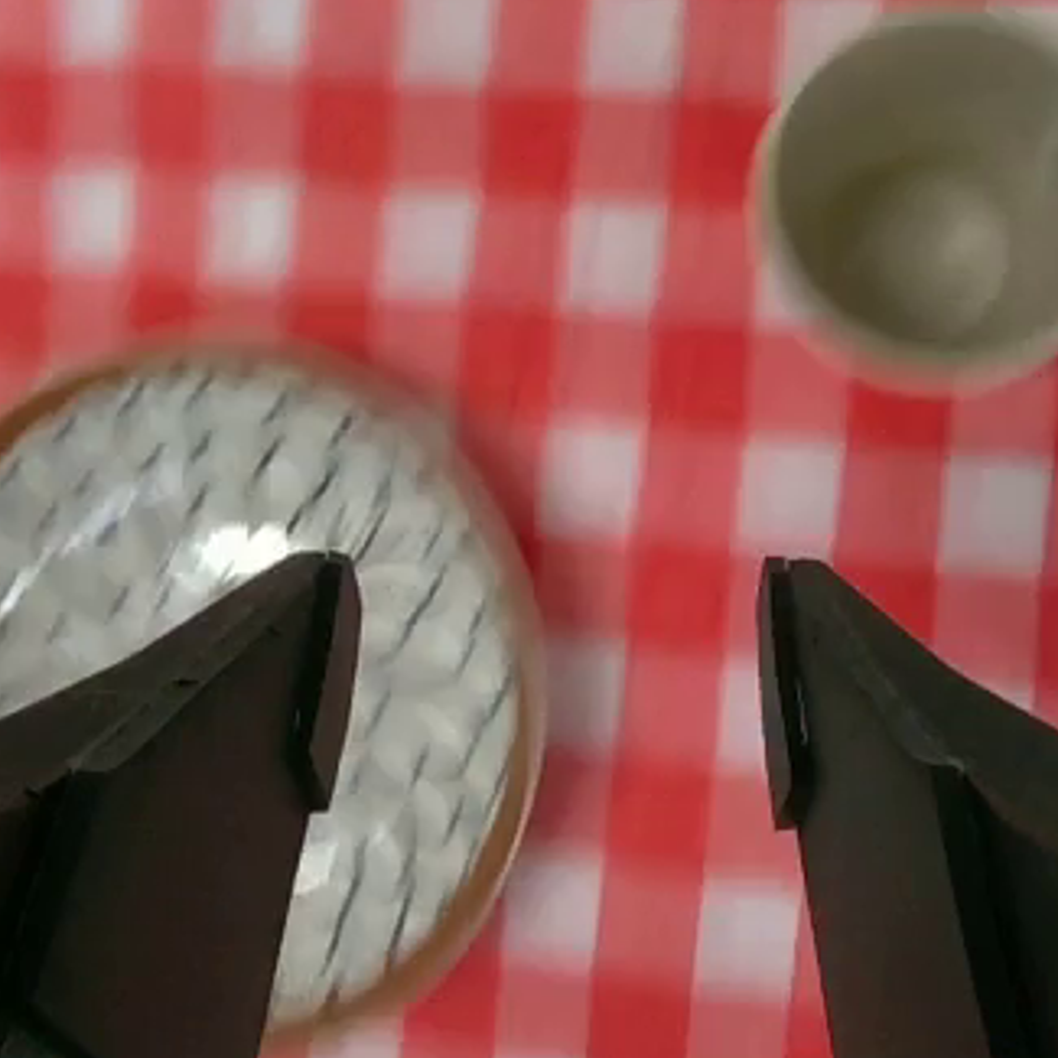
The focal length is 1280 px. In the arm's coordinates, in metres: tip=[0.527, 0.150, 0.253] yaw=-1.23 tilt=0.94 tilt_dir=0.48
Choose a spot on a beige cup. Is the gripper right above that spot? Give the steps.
Beige cup: pixel (952, 236)
Spot straight below the gripper: (736, 532)
Gap right in the image ≈ 0.061 m
Gap up in the image ≈ 0.083 m
Image right, in the arm's axes = (cos(yaw), sin(yaw)) = (cos(-1.23), sin(-1.23)) = (0.334, -0.942)
Image up, in the arm's axes = (-sin(yaw), cos(yaw)) = (0.942, 0.334)
Move = gap right × image right + gap up × image up = 0.061 × (0.334, -0.942) + 0.083 × (0.942, 0.334) = (0.099, -0.030) m
Target = tip + move = (0.527, 0.150) + (0.099, -0.030) = (0.626, 0.120) m
Length of the move = √(0.099² + (-0.030)²) = 0.103 m
Lined up (within 0.02 m)? 0.103 ≥ 0.02, so no
